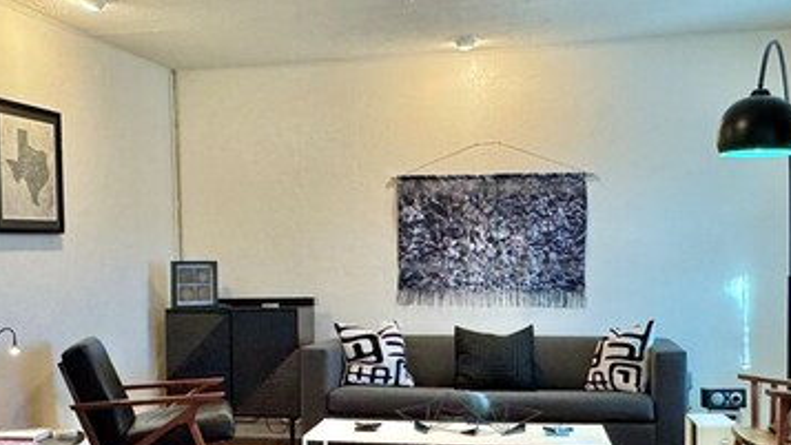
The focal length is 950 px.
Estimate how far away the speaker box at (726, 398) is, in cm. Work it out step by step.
Edge pixels: (699, 400), (746, 399)
True size ≈ 28.4 cm
Apparent size = sqrt((746 - 699)^2 + (400 - 399)^2) = 47 px
Distance = focal length * true size / apparent size = 950 * 28.4 / 47 = 574.0 cm
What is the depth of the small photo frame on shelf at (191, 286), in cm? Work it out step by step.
Edge pixels: (170, 284), (218, 283)
True size ≈ 31.7 cm
Apparent size = sqrt((218 - 170)^2 + (284 - 283)^2) = 48 px
Distance = focal length * true size / apparent size = 950 * 31.7 / 48 = 627.4 cm
